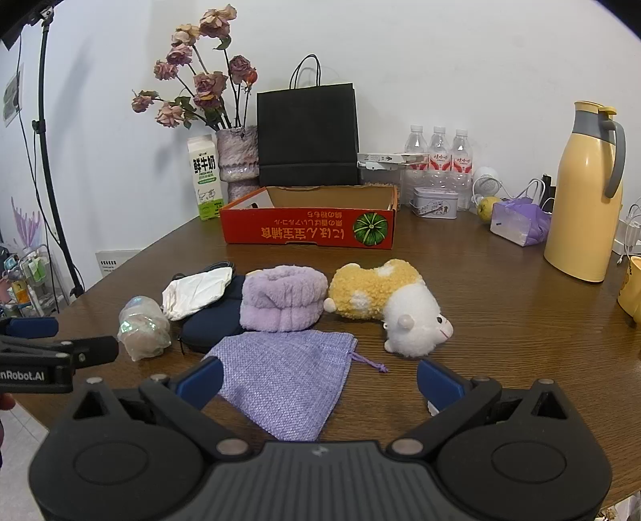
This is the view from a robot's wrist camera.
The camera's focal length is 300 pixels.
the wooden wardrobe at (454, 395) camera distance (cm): Not visible.
pixel (493, 264)/the purple drawstring pouch at (281, 385) farther from lens: pixel (493, 264)
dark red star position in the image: Not found.
